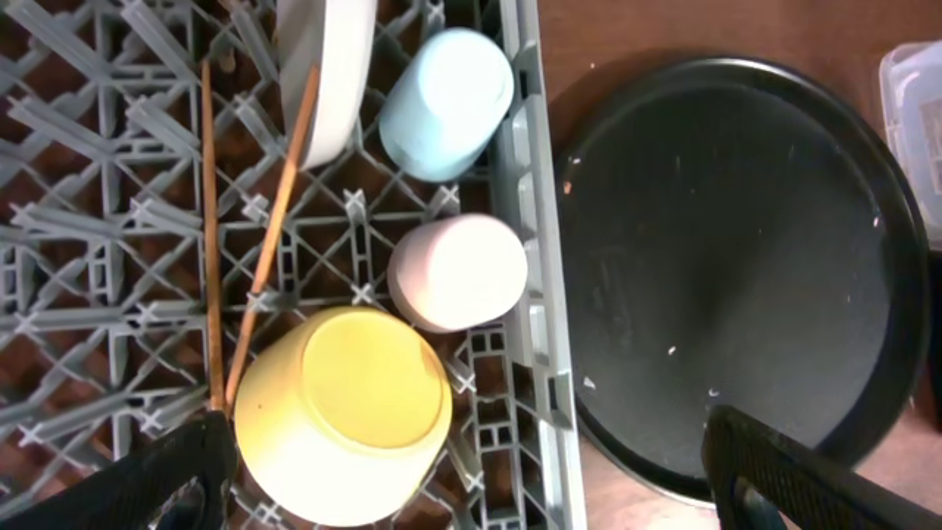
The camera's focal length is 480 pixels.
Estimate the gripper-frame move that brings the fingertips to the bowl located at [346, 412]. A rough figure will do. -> Move 60 mm to the left, 92 mm down and 104 mm forward.
